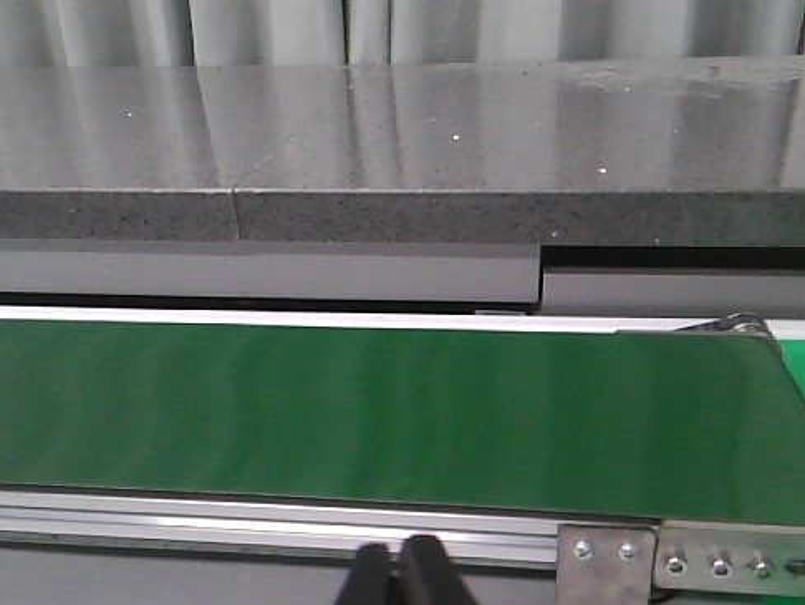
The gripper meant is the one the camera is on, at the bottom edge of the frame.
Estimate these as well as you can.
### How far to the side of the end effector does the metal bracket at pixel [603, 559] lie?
Right 7.1 cm.

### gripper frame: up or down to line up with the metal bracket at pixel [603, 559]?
Down.

